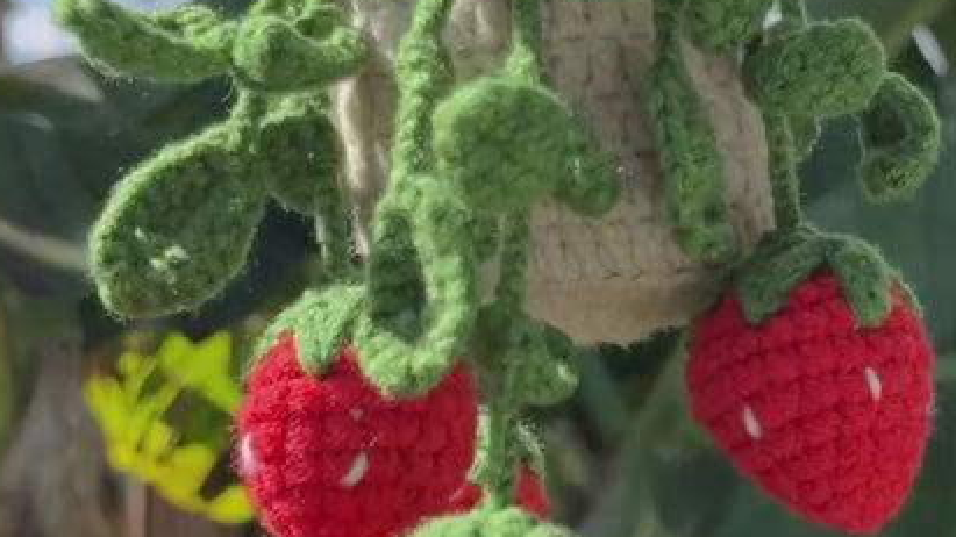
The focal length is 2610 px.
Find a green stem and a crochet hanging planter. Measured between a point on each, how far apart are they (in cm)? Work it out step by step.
Green stem: pixel (505, 359), depth ≈ 41.3 cm
Crochet hanging planter: pixel (524, 238), depth ≈ 41.4 cm
Gap across the image ≈ 1.9 cm
Depth gap = 41.4 - 41.3 = 0.1 cm
Straight-line distance = sqrt(gap across the image^2 + depth gap^2) = sqrt(1.9^2 + 0.1^2) = 1.9 cm
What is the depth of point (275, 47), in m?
0.42
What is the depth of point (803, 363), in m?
0.42
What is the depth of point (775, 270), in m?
0.43
